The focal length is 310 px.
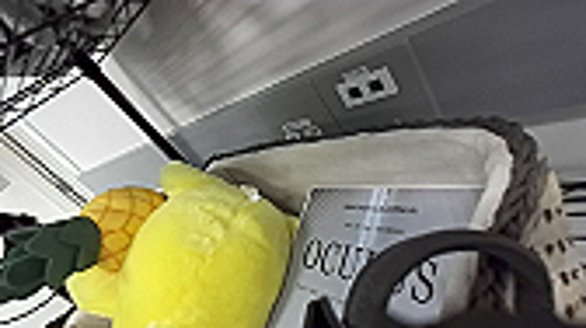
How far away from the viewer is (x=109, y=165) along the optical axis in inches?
40.98

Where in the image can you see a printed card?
(385, 235)

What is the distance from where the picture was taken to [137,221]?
1.107 ft

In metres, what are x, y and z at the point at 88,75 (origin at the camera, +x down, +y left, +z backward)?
(-0.181, 0.387, -0.598)

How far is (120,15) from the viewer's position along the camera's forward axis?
0.511m

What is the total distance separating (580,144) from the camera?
1.112 feet

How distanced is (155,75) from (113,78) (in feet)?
0.536

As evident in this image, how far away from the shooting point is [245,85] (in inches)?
20.93

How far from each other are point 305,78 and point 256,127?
15.2cm

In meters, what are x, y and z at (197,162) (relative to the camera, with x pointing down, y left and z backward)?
(-0.011, 0.211, -0.733)

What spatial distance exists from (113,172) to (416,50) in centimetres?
106.2

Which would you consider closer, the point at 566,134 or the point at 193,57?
the point at 566,134

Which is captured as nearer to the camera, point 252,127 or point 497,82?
point 497,82

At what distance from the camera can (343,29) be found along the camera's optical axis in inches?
15.00

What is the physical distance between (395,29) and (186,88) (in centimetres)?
42.1

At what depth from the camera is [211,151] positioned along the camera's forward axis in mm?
666

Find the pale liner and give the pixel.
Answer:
[374, 162]

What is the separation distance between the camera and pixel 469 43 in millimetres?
282
